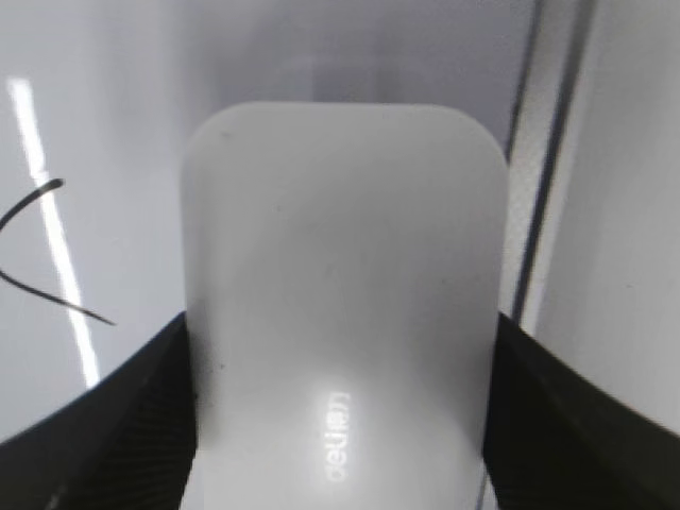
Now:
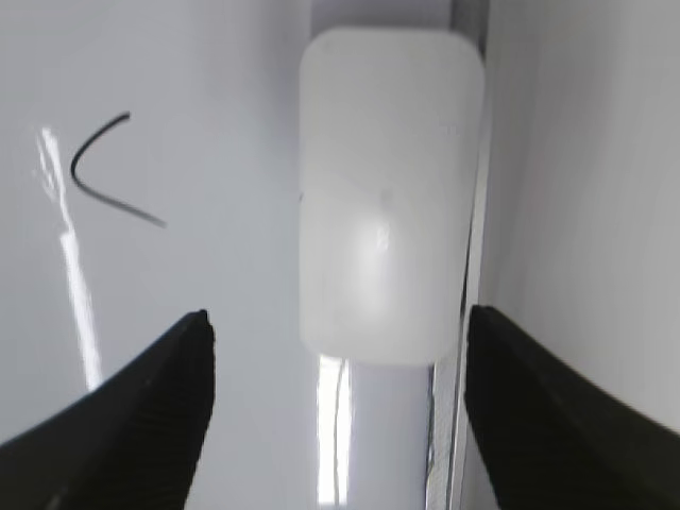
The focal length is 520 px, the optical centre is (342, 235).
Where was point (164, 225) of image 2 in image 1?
[113, 325]
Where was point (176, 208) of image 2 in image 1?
[132, 303]
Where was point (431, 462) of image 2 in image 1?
out of view
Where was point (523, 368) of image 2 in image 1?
on the gripper
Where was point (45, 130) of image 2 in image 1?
out of view
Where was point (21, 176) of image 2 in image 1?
out of view
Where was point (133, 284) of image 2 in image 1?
[81, 389]
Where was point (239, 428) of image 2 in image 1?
out of view
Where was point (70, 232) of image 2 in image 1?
out of view
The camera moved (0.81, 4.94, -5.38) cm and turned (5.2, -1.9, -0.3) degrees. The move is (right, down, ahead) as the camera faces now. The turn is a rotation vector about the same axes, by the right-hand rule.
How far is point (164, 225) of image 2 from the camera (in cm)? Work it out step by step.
Match in image 1: (113, 325)
Lens distortion: small
With the camera's turn undone = (113, 325) rotated by (-5.2, 1.9, 0.3) degrees = (128, 372)
Shift in y = 372 - 225 = 147 px
Pixels from centre = 372 - 235 = 137 px
Depth = (focal length * move down - pixels from centre * move ahead) / shift = (520 * 4.94 - 137 * (-5.38)) / 147 = (2568.8 - (-737.06)) / 147 = 3305.86 / 147 = 22.5 cm
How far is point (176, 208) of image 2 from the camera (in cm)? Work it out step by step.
Match in image 1: (132, 303)
Lens distortion: small
With the camera's turn undone = (132, 303) rotated by (-5.2, 1.9, 0.3) degrees = (148, 349)
Shift in y = 349 - 208 = 141 px
Pixels from centre = 349 - 235 = 114 px
Depth = (focal length * move down - pixels from centre * move ahead) / shift = (520 * 4.94 - 114 * (-5.38)) / 141 = (2568.8 - (-613.32)) / 141 = 3182.12 / 141 = 22.6 cm
